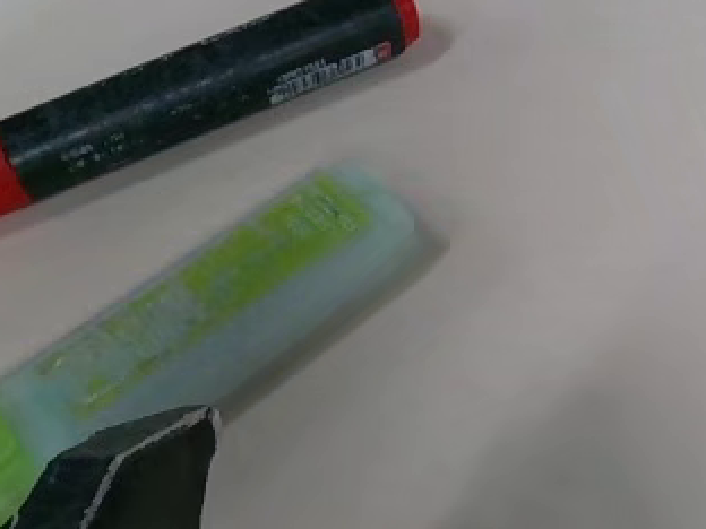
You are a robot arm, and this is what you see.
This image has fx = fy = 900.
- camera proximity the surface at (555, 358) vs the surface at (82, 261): the surface at (555, 358)
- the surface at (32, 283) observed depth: 0.187m
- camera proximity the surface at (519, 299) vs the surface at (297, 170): the surface at (519, 299)
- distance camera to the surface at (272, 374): 0.166m
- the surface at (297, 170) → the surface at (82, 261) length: 0.048m
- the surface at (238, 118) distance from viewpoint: 0.201m
